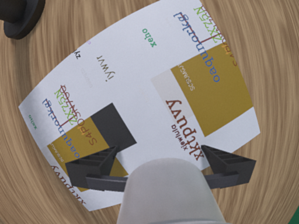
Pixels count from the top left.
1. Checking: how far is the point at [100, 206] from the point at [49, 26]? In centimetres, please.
28 cm.
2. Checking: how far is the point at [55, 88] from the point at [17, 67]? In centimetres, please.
9 cm.
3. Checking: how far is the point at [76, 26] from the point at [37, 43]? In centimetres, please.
7 cm.
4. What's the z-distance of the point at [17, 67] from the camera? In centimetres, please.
15 cm.
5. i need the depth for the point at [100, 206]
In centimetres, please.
19 cm.
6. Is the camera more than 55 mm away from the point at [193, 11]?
Yes.
